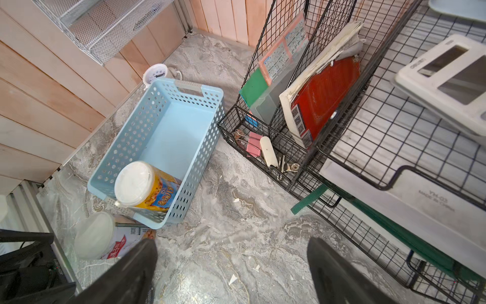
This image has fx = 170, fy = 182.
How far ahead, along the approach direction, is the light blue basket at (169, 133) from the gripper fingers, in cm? 39 cm
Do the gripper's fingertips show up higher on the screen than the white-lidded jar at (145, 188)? no
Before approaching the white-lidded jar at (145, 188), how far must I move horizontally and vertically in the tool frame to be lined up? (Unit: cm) left 14 cm and down 8 cm
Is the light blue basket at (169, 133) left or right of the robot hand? left
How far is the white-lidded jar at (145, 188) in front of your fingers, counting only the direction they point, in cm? 15 cm
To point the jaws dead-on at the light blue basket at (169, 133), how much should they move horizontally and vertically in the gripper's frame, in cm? left 18 cm and down 9 cm
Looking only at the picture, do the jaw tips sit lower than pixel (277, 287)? no
